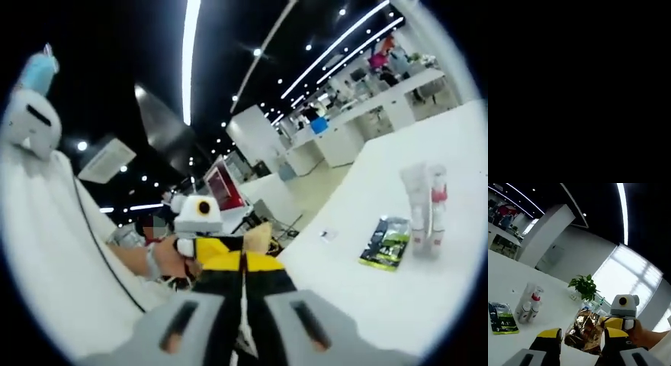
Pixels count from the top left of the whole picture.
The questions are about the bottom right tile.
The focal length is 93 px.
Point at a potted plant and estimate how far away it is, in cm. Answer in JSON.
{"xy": [584, 285], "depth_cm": 108.0}
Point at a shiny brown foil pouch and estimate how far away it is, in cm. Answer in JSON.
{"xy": [584, 331], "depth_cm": 11.0}
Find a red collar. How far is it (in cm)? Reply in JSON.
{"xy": [536, 299], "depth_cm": 34.2}
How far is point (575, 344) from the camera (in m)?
0.10
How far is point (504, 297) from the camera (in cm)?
33.3
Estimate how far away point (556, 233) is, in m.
2.44
